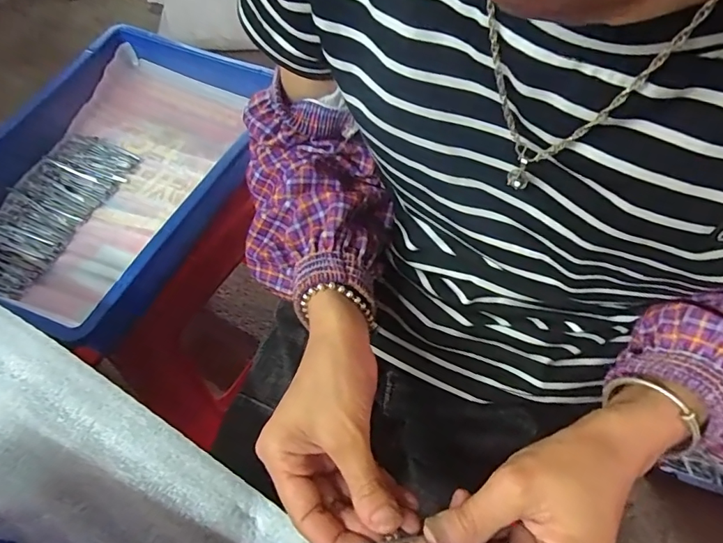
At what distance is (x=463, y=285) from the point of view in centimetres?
35.3

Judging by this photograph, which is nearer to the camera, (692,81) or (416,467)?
(692,81)

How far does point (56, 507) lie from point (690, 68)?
383mm

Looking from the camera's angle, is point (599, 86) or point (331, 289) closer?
point (599, 86)

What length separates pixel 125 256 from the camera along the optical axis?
0.542 metres

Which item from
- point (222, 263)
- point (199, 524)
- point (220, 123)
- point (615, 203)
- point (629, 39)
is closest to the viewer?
point (629, 39)

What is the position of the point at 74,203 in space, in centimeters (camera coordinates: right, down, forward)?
(-34.8, -8.2, 54.9)

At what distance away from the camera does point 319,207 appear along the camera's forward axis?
330 millimetres

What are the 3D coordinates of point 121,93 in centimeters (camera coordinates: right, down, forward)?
(-34.8, -25.7, 65.7)

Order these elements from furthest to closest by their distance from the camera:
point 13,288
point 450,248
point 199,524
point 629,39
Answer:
point 13,288 > point 450,248 > point 199,524 > point 629,39

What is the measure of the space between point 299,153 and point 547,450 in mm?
268

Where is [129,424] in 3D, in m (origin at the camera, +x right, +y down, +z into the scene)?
(-0.148, 0.097, 0.291)

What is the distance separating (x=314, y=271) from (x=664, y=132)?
7.76 inches

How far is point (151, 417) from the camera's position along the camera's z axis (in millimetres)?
295

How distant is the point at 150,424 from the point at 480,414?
9.21 inches

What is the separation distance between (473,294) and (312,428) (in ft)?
0.523

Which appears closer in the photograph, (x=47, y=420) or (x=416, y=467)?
(x=47, y=420)

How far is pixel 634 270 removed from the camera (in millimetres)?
270

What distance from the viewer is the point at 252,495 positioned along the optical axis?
0.935ft

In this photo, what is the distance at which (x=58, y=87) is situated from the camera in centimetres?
57.3

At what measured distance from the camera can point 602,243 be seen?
25.5 centimetres

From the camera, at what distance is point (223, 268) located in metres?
0.595

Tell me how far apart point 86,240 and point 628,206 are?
54.2 centimetres
